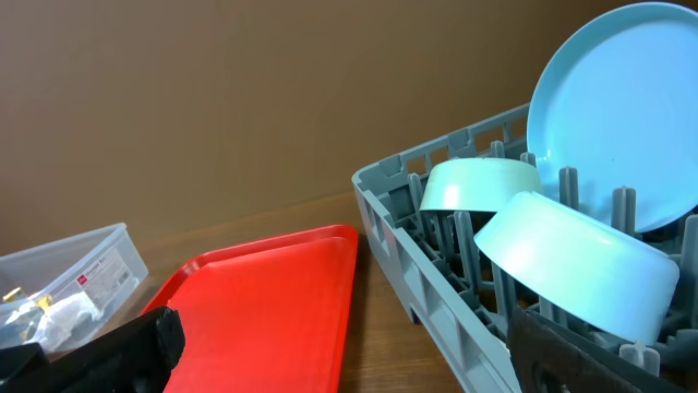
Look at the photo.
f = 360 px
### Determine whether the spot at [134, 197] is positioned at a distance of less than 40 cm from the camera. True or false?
false

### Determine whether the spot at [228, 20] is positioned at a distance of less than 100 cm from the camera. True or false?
true

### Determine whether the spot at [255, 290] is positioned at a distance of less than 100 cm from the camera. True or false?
true

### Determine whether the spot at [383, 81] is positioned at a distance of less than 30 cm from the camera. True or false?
false

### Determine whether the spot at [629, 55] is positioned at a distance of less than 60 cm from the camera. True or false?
true

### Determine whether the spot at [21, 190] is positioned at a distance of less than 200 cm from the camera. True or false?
true

